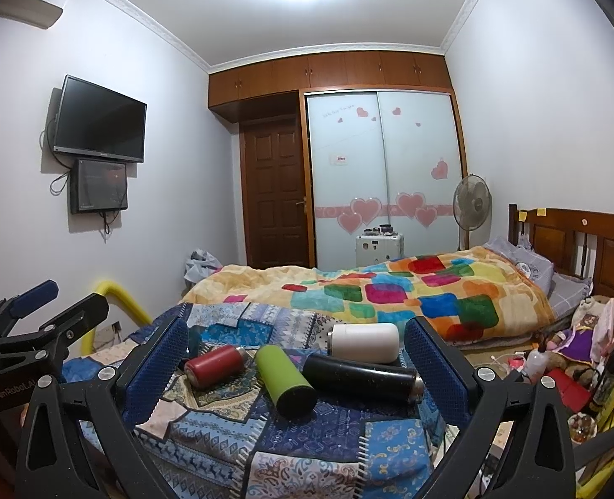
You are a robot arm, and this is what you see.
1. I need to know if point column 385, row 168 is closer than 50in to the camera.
No.
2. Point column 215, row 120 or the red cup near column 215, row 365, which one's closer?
The red cup near column 215, row 365 is in front.
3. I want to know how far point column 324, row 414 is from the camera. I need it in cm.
34cm.
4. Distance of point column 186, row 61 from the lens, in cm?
I'd estimate 177cm.
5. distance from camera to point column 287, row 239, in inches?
Depth: 120in.
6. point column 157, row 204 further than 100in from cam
No.
